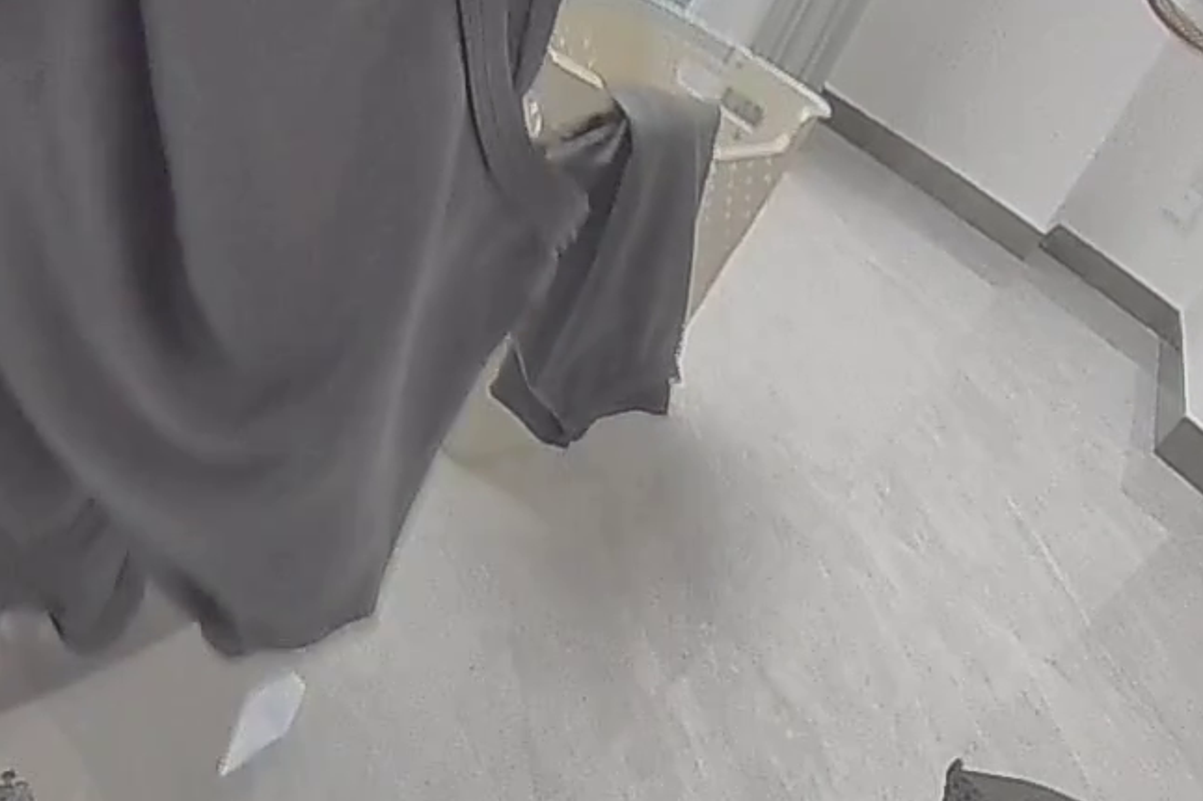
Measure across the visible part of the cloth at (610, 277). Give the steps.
Real size ≈ 26.1 cm
Opposite edges: (567, 444), (660, 91)
Size in pixels = √((660 - 567)² + (444 - 91)²) = 365 px
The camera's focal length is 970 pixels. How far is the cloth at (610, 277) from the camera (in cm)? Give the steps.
Distance from the camera = focal length · real size / size in pixels = 970 · 26.1 / 365 = 69.4 cm
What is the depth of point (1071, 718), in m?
0.828
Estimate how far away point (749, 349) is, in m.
1.207
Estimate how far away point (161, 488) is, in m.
0.203
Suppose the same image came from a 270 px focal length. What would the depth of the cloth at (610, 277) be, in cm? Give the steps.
Distance from the camera = focal length · real size / size in pixels = 270 · 26.1 / 365 = 19.3 cm
